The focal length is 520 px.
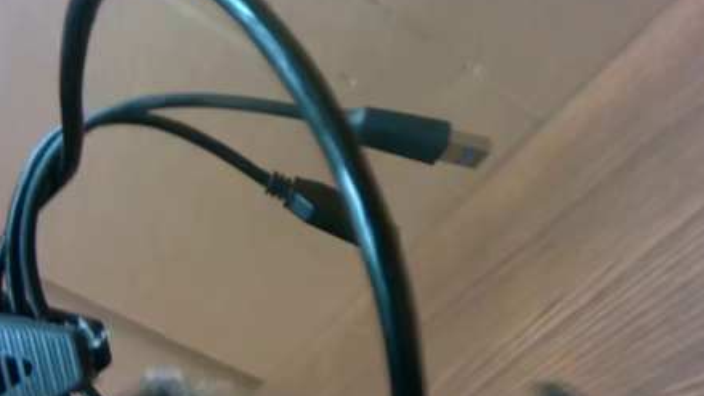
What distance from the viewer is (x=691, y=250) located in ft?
1.19

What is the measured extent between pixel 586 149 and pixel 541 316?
0.18m

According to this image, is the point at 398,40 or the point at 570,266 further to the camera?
the point at 398,40

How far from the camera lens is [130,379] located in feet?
3.37

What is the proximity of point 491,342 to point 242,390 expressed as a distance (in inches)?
30.43

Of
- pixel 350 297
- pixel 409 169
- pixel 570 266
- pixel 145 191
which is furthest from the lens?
pixel 350 297

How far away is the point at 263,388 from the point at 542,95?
819 mm

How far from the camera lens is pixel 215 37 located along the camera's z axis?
0.63 meters

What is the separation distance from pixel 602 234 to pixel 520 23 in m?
0.25

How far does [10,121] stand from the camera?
772 mm

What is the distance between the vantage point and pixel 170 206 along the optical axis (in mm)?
819

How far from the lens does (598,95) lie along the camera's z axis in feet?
1.83

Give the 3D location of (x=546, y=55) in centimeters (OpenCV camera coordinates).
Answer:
(21.9, -16.0, 58.4)

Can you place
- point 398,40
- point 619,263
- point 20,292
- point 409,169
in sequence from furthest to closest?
point 409,169 → point 398,40 → point 619,263 → point 20,292

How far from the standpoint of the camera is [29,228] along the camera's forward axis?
0.523 ft

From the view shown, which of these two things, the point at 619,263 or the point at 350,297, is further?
the point at 350,297

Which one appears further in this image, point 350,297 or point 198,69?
point 350,297

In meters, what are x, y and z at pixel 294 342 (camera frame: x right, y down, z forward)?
(-0.112, 0.282, 1.011)

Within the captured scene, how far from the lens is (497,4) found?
1.829ft

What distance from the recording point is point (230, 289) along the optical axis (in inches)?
36.60

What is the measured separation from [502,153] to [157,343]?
2.649 feet

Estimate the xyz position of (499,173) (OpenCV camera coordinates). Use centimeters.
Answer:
(19.0, -3.1, 66.7)

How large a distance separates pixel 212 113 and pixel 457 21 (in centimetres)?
33.5
